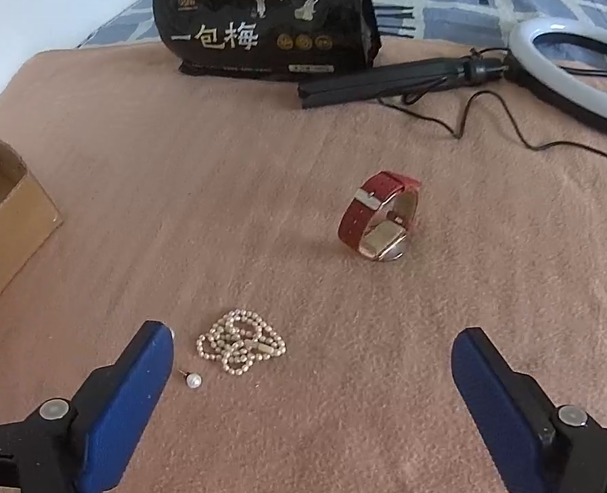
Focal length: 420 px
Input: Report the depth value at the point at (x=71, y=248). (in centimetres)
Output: 31.0 cm, roughly.
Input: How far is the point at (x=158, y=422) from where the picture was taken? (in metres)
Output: I'd say 0.221 m.
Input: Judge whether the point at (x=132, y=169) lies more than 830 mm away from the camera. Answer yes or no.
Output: no
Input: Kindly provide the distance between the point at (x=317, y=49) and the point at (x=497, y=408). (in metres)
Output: ~0.359 m
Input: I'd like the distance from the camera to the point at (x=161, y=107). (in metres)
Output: Its depth is about 0.414 m.
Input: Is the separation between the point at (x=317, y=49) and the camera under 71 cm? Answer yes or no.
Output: yes
